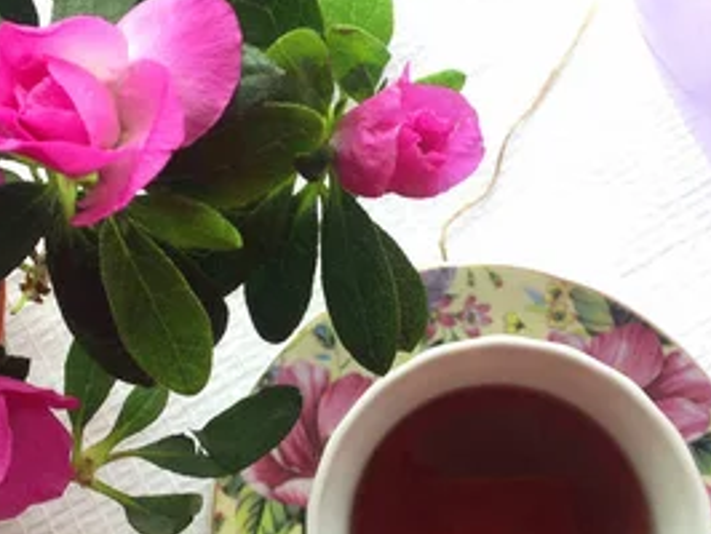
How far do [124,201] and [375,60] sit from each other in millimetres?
103

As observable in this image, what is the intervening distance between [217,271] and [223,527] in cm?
23

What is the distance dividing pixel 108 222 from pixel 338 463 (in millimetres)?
231

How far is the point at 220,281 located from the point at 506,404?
0.24 metres

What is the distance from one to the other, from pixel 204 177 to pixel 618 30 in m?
0.37

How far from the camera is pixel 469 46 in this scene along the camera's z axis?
67cm

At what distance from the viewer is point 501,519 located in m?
0.63

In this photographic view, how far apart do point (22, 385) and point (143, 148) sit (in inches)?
2.9

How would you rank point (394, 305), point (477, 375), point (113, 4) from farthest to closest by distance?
point (477, 375) → point (394, 305) → point (113, 4)

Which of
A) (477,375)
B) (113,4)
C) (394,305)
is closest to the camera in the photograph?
(113,4)

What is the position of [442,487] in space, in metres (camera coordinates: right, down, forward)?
(0.03, 0.09, 0.62)

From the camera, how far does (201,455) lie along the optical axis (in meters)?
0.48

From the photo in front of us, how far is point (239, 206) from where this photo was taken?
36 centimetres

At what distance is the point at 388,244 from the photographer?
40 cm

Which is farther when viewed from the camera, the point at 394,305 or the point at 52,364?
the point at 52,364

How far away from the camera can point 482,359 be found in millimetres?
571

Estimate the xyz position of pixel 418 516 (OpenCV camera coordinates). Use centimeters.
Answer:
(2, 10, 62)

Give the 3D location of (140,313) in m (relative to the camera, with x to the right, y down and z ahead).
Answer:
(-0.05, 0.01, 0.35)

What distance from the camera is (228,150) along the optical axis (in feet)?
1.13

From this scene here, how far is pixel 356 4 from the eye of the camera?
0.40 meters

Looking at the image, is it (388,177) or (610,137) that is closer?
(388,177)

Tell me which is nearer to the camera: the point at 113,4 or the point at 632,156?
the point at 113,4

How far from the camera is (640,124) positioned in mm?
663
